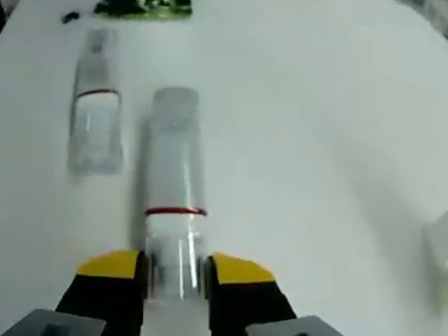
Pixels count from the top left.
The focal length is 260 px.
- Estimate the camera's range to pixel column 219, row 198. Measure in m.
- about 0.151 meters
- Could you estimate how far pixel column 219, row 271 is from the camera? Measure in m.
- about 0.092 meters
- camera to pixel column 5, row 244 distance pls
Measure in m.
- about 0.106 meters
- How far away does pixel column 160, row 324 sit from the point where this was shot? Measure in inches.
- about 4.3 inches
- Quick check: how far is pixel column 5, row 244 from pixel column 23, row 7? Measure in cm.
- about 33.6 centimeters
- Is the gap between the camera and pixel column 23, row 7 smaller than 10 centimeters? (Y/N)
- N
